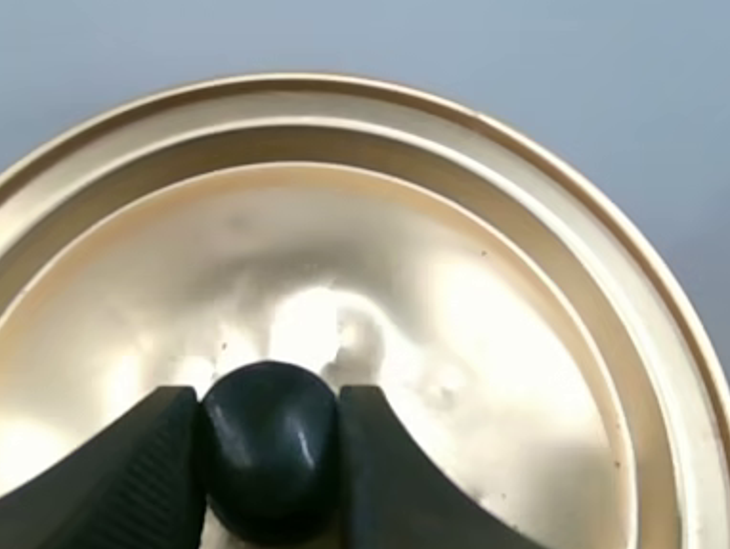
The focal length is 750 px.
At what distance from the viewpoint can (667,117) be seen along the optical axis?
35.3cm

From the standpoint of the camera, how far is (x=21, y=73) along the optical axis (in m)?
0.287

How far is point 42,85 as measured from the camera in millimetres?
290

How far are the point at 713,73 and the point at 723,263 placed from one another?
10.1cm

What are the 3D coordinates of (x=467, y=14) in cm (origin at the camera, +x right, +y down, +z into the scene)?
(4.5, -11.4, 31.9)

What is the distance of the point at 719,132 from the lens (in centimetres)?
36.3

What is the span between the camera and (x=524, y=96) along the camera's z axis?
0.333 metres

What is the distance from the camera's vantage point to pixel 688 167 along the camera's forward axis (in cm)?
36.5

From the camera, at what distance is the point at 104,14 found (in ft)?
0.951

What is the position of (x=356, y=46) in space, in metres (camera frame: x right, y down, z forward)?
(-0.004, -0.098, 0.314)

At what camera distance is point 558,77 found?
1.099ft

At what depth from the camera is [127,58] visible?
0.970 ft

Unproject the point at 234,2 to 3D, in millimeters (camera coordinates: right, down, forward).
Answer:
(-54, -112, 300)
